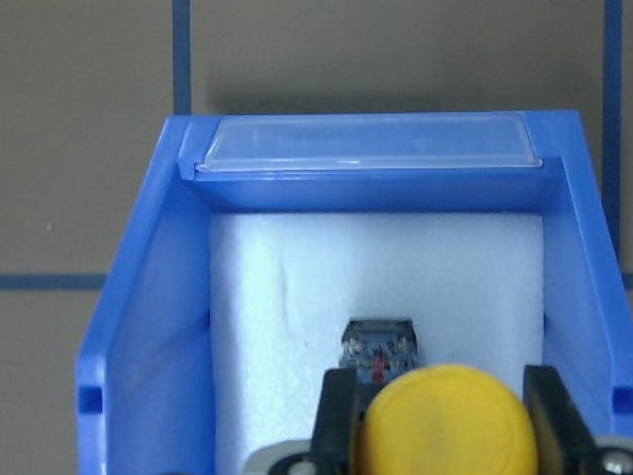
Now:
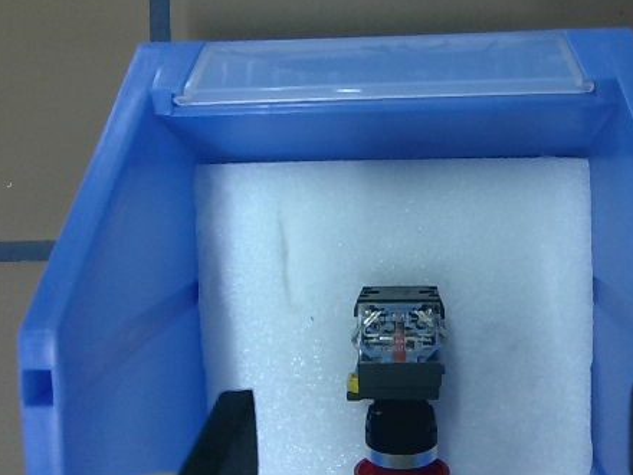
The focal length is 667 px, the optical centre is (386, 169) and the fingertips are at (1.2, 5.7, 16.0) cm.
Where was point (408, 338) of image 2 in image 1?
[386, 362]
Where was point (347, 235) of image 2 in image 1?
[337, 276]
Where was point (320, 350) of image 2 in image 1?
[311, 370]
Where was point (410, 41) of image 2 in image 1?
[394, 118]
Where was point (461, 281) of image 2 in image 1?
[432, 315]
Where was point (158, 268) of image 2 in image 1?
[180, 303]
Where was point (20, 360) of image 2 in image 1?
[78, 378]
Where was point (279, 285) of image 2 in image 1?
[279, 316]
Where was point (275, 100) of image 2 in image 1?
[280, 168]
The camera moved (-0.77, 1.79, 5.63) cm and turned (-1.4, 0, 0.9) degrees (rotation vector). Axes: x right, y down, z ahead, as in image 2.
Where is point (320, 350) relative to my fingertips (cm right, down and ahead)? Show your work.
In image 1: (311, 370)
Lens distortion: small
Without the rotation = (311, 370) rotated by (1.4, 0, -0.9) degrees = (315, 353)
Disparity in x = 315 − 320 = -5 px, too small to triangulate
Depth by eye ≈ 29.2 cm
Right of the camera = (x − centre x) × depth ÷ focal length = (320 − 386) × 29.2 ÷ 667 = -2.9 cm
Down from the camera = (y − centre y) × depth ÷ focal length = (350 − 169) × 29.2 ÷ 667 = 7.9 cm
Offset = (right, down, depth) − fingertips = (-2.9, 7.9, 29.2) − (1.2, 5.7, 16.0) = (-4.1, 2.2, 13.2) cm
Would closing now pinch that exact spot? no
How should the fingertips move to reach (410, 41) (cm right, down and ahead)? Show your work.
In image 1: (394, 118)
Lens distortion: small
Without the rotation = (394, 118) rotated by (1.4, 0, -0.9) degrees = (393, 101)
Disparity in y = 101 − 41 = 60 px
Pixels from centre = 101 − 169 = -68 px
Depth = (focal length × move down − pixels from centre × move ahead) ÷ disparity = (667 × 1.79 − (-68) × 5.63) ÷ 60 = (1193.93 − (-382.84)) ÷ 60 = 1576.77 ÷ 60 = 26.3 cm
Right of the camera = (x − centre x) × depth ÷ focal length = (410 − 386) × 26.3 ÷ 667 = 0.9 cm
Down from the camera = (y − centre y) × depth ÷ focal length = (41 − 169) × 26.3 ÷ 667 = -5.0 cm
Offset = (right, down, depth) − fingertips = (0.9, -5.0, 26.3) − (1.2, 5.7, 16.0) = (-0.3, -10.7, 10.3) cm
Would closing now pinch that exact spot? no
